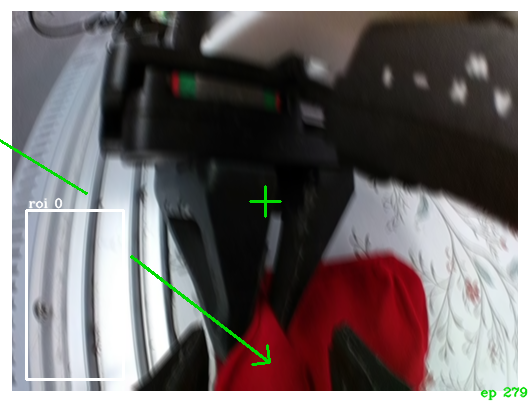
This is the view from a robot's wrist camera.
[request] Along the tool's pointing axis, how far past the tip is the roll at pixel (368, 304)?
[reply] 2.8 cm
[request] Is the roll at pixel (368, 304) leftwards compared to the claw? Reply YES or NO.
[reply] NO
